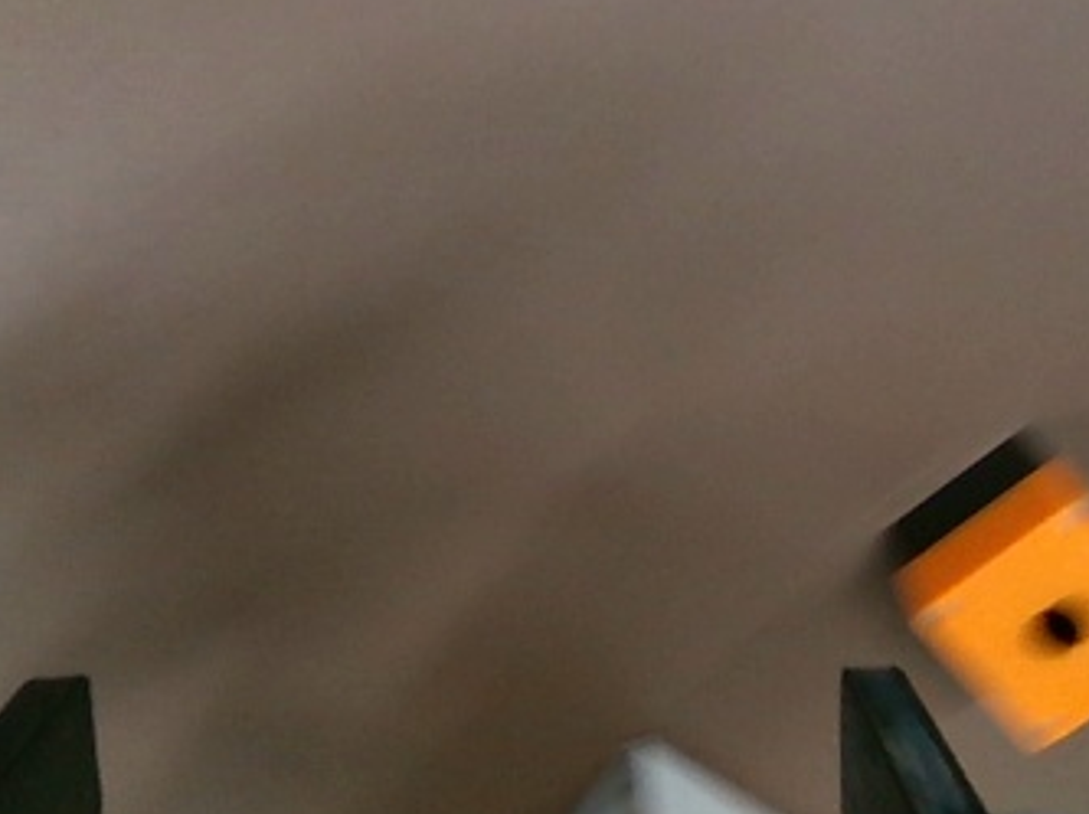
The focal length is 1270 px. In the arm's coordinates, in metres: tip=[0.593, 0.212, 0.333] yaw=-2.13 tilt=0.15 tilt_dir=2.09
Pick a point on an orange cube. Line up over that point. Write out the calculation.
Orange cube: pixel (1028, 586)
Where the gripper would land: (577, 175)
Gap right in the image ≈ 0.165 m
Gap up in the image ≈ -0.142 m
Image right, in the arm's axes = (cos(yaw), sin(yaw)) = (cos(-2.13), sin(-2.13)) = (-0.531, -0.848)
Image up, in the arm's axes = (-sin(yaw), cos(yaw)) = (0.848, -0.531)
Move = gap right × image right + gap up × image up = 0.165 × (-0.531, -0.848) + (-0.142) × (0.848, -0.531) = (-0.208, -0.065) m
Target = tip + move = (0.593, 0.212) + (-0.208, -0.065) = (0.385, 0.147) m
Distance to move = √((-0.208)² + (-0.065)²) = 0.218 m
Lined up to begin with (within 0.02 m)? 0.218 ≥ 0.02, so no
